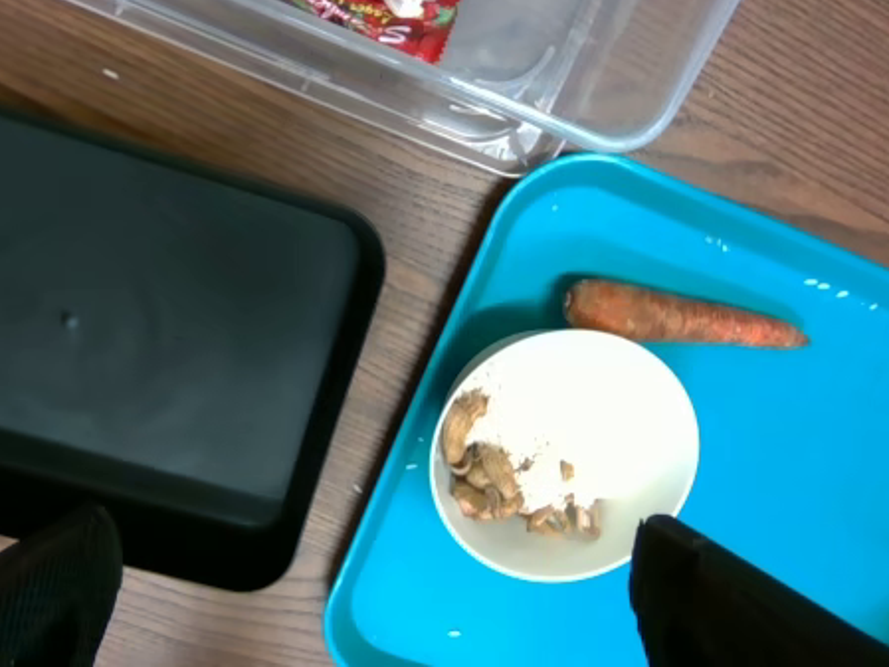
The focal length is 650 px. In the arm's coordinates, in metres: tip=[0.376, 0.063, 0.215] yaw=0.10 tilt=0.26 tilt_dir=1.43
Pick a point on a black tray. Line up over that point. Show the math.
Black tray: pixel (16, 392)
Where the gripper would land: (346, 289)
Offset right in the picture ≈ -0.161 m
Offset up in the picture ≈ -0.053 m
Picture right, in the arm's axes = (cos(yaw), sin(yaw)) = (cos(0.10), sin(0.10)) = (0.995, 0.100)
Picture up, in the arm's axes = (-sin(yaw), cos(yaw)) = (-0.100, 0.995)
Move = offset right × picture right + offset up × picture up = -0.161 × (0.995, 0.100) + (-0.053) × (-0.100, 0.995) = (-0.155, -0.069) m
Goal = tip + move = (0.376, 0.063) + (-0.155, -0.069) = (0.221, -0.006) m
Distance to move = √((-0.155)² + (-0.069)²) = 0.170 m
Lined up before the move (within 0.02 m)? 0.170 ≥ 0.02, so no
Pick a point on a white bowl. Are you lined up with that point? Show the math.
White bowl: pixel (624, 392)
Where the gripper would land: (346, 289)
Offset right in the picture ≈ 0.128 m
Offset up in the picture ≈ -0.043 m
Picture right, in the arm's axes = (cos(yaw), sin(yaw)) = (cos(0.10), sin(0.10)) = (0.995, 0.100)
Picture up, in the arm's axes = (-sin(yaw), cos(yaw)) = (-0.100, 0.995)
Move = offset right × picture right + offset up × picture up = 0.128 × (0.995, 0.100) + (-0.043) × (-0.100, 0.995) = (0.132, -0.030) m
Goal = tip + move = (0.376, 0.063) + (0.132, -0.030) = (0.508, 0.033) m
Distance to move = √(0.132² + (-0.030)²) = 0.135 m
Lined up (within 0.02 m)? 0.135 ≥ 0.02, so no
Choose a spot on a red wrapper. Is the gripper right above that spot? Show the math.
Red wrapper: pixel (418, 34)
Where the gripper would land: (346, 289)
Offset right in the picture ≈ 0.028 m
Offset up in the picture ≈ 0.108 m
Picture right, in the arm's axes = (cos(yaw), sin(yaw)) = (cos(0.10), sin(0.10)) = (0.995, 0.100)
Picture up, in the arm's axes = (-sin(yaw), cos(yaw)) = (-0.100, 0.995)
Move = offset right × picture right + offset up × picture up = 0.028 × (0.995, 0.100) + 0.108 × (-0.100, 0.995) = (0.017, 0.110) m
Goal = tip + move = (0.376, 0.063) + (0.017, 0.110) = (0.393, 0.173) m
Distance to move = √(0.017² + 0.110²) = 0.111 m
Lined up (within 0.02 m)? 0.111 ≥ 0.02, so no
